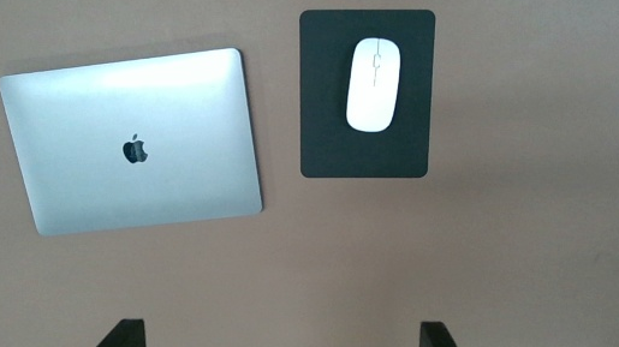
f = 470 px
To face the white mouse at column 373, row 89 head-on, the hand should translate 8.3 centimeters to the right and 12.3 centimeters up.
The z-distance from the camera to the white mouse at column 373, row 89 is 55.9 centimeters.
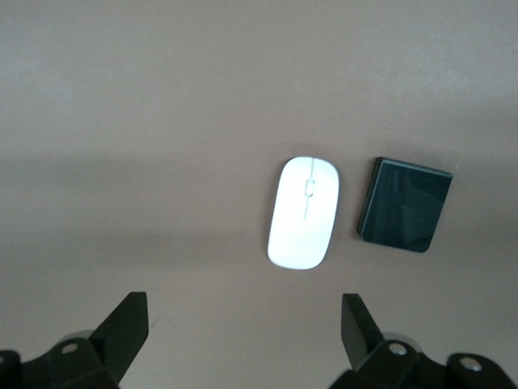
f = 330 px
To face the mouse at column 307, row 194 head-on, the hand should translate 4.8 centimeters to the right and 4.4 centimeters up.
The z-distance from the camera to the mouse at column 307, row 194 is 30.3 centimeters.
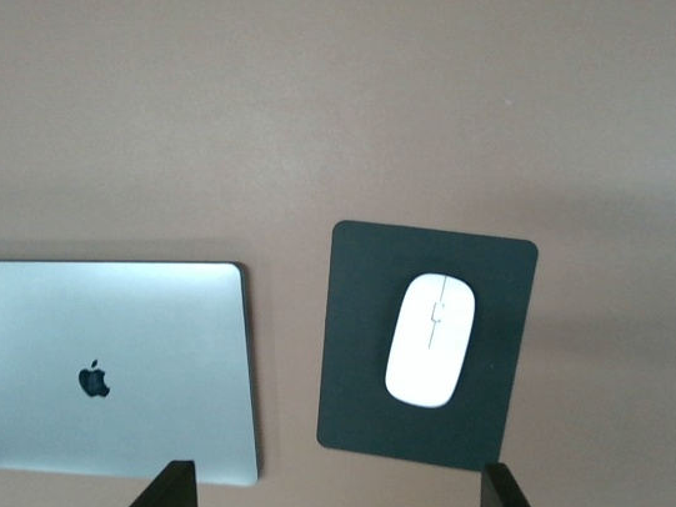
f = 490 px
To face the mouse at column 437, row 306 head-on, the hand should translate 6.4 centimeters to the right and 4.2 centimeters up.
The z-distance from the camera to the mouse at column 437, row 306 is 37.8 centimeters.
